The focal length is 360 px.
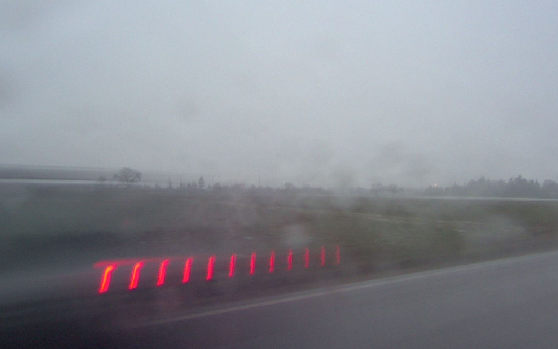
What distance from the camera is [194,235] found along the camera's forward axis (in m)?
2.19

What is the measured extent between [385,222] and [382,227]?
407 centimetres

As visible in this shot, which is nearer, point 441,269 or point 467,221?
point 441,269

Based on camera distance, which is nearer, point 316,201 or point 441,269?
point 316,201

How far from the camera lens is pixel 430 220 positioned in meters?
32.6

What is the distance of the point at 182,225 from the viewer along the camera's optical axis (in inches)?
87.8

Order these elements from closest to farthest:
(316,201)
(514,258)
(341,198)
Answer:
(316,201) → (341,198) → (514,258)

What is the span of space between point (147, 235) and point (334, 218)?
156cm

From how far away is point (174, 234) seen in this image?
235 centimetres

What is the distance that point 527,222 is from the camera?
84.3 ft

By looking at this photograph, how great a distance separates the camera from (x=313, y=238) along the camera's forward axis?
2672 mm

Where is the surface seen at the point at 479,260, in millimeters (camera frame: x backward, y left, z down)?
(-8755, -4828, 1987)

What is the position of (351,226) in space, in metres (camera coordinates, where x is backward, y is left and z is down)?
(-2.95, -0.59, 0.41)

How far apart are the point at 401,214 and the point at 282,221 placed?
38.1 meters

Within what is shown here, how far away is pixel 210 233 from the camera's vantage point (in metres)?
2.24

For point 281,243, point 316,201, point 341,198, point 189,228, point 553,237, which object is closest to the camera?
point 189,228

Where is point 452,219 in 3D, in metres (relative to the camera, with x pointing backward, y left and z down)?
(-35.43, -16.87, 4.22)

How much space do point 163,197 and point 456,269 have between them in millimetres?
7309

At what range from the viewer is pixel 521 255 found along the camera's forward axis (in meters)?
9.33

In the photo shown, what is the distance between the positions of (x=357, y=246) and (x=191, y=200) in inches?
53.6

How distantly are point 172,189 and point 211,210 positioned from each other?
14.8 inches

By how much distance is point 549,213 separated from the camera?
1006 inches

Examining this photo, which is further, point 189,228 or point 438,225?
point 438,225
